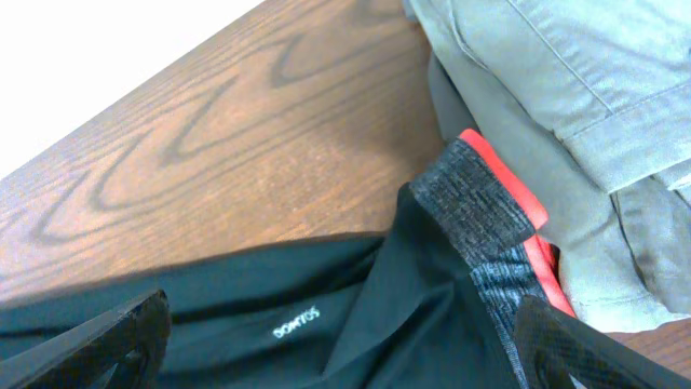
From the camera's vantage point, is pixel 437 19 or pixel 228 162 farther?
pixel 228 162

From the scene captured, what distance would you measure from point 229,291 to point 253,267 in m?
0.030

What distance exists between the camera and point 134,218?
35.3 cm

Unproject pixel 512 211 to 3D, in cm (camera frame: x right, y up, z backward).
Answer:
(8.1, -0.9, -16.7)

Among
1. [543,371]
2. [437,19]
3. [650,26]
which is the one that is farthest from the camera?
[437,19]

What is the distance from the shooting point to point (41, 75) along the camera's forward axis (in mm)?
341

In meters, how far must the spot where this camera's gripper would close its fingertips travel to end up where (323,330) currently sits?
0.176

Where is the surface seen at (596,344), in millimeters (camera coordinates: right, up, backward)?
(50, -30, -68)

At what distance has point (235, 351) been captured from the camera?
0.277 m

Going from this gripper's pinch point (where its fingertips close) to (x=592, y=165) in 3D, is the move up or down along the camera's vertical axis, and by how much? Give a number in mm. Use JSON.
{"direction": "up", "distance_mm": 49}

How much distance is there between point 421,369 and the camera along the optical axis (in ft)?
0.733

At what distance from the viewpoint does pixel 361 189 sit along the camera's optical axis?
0.278m

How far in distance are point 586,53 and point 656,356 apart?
17.6 cm

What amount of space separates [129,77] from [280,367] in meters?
0.337

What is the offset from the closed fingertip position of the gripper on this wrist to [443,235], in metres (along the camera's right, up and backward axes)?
(0.053, 0.013, -0.089)

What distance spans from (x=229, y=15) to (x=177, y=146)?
14.3 centimetres

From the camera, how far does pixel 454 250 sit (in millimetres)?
181

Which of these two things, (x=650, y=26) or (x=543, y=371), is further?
(x=650, y=26)

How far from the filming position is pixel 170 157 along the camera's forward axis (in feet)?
1.158

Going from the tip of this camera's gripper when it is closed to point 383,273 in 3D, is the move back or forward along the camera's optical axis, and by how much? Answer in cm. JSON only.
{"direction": "forward", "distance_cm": 13.1}

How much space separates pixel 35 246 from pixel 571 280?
0.518m

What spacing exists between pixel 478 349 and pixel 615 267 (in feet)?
0.279

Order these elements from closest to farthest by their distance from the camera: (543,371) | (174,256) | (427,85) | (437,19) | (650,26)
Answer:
1. (543,371)
2. (650,26)
3. (437,19)
4. (427,85)
5. (174,256)

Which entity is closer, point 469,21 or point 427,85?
point 469,21

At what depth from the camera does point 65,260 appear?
0.375 meters

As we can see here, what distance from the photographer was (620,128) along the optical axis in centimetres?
18.4

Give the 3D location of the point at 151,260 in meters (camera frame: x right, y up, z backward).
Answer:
(-0.183, -0.065, -0.335)
